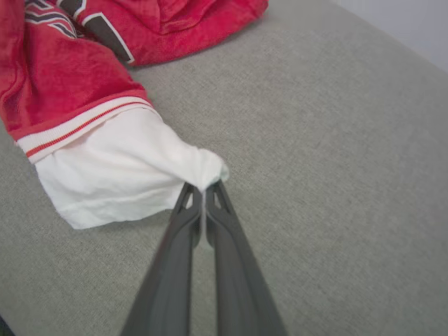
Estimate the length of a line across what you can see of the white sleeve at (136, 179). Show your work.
True size ≈ 6.2 cm
Edges: (105, 122), (154, 213)
Size in the image = sqrt((154 - 105)^2 + (213 - 122)^2) = 103 px
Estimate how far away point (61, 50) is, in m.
0.15
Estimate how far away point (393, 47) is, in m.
0.27
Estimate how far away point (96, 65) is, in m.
0.16
